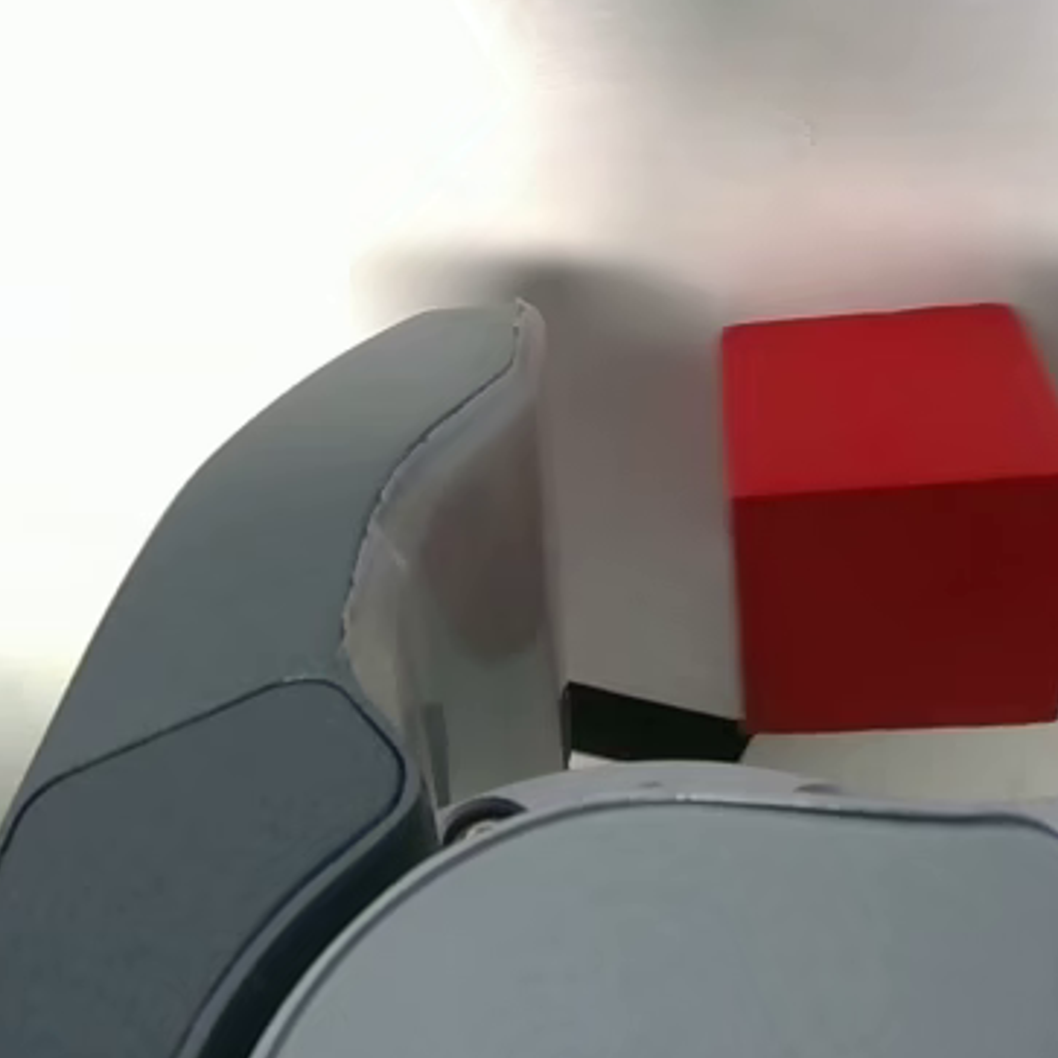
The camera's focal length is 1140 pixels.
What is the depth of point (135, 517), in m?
0.19
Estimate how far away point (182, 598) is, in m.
0.08
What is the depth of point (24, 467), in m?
0.19
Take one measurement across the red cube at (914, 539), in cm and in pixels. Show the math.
Actual span: about 5.3 cm
Endpoints: (898, 313), (927, 723)
Apparent span = sqrt((927 - 898)^2 + (723 - 313)^2) = 411 px
